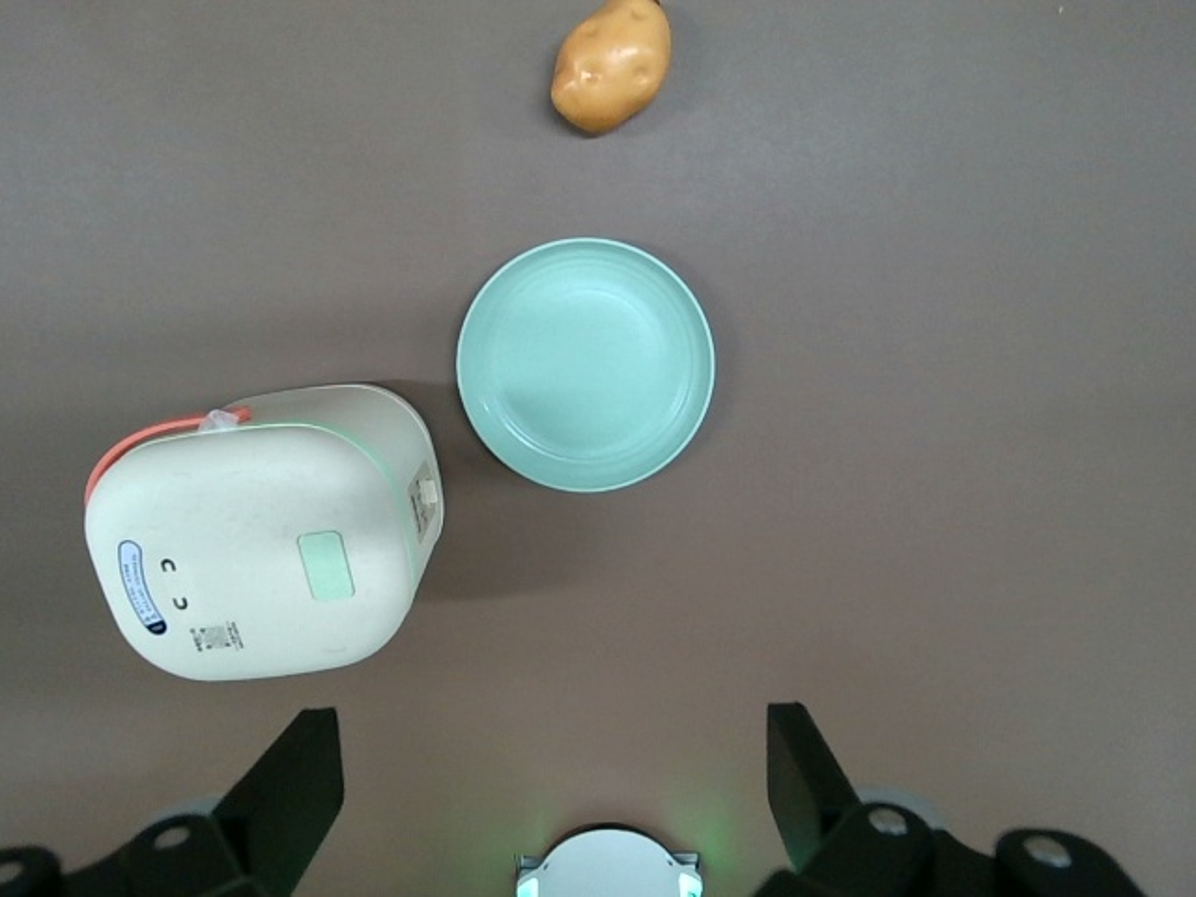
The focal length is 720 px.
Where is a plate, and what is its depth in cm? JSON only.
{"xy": [587, 346], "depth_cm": 56.8}
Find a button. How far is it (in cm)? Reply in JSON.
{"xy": [322, 550], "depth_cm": 42.6}
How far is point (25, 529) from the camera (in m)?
0.615
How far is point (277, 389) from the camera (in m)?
0.582
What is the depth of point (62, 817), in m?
0.709
